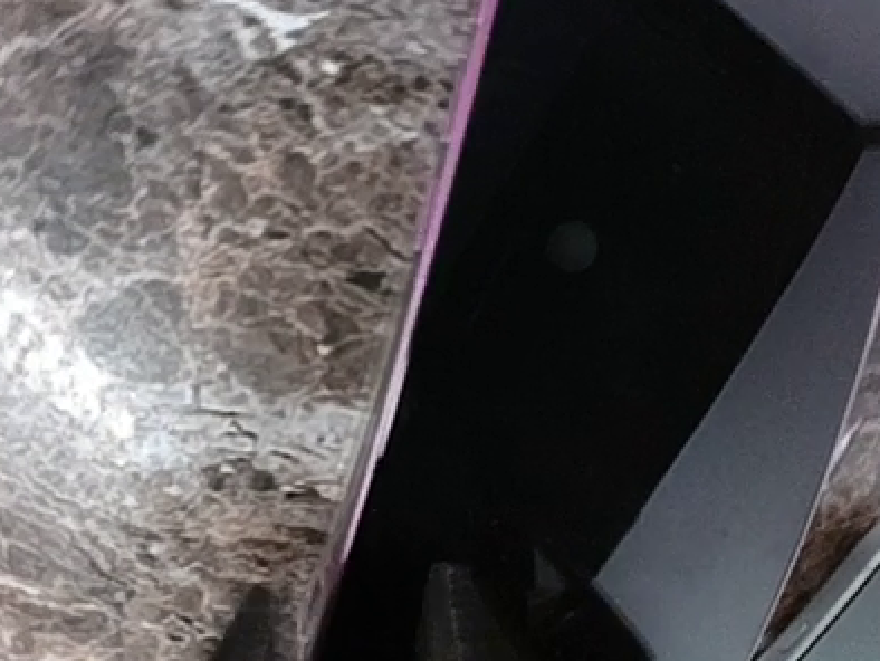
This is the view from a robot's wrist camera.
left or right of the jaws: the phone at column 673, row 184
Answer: The answer is right.
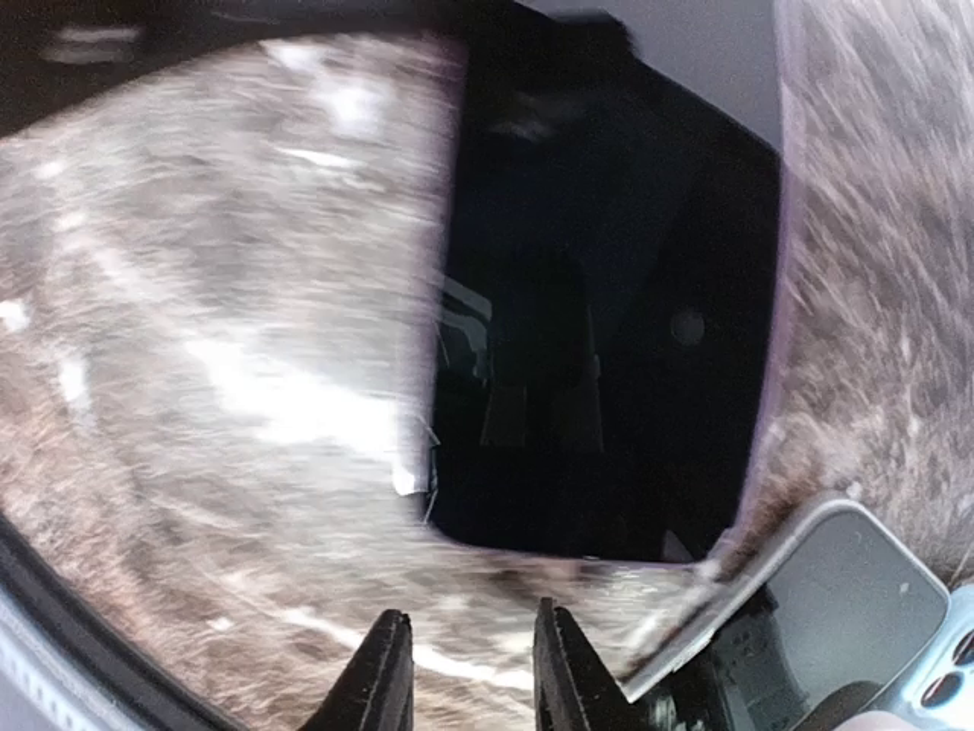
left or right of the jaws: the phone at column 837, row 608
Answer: The answer is right.
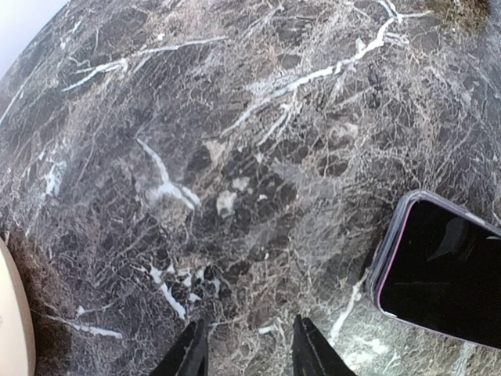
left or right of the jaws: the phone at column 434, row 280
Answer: The answer is right.
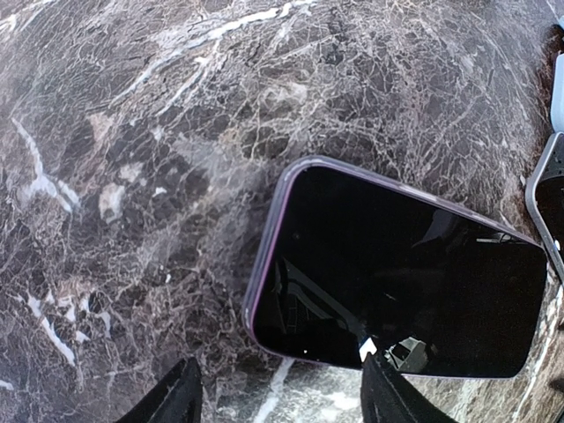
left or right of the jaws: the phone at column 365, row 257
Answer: The answer is right.
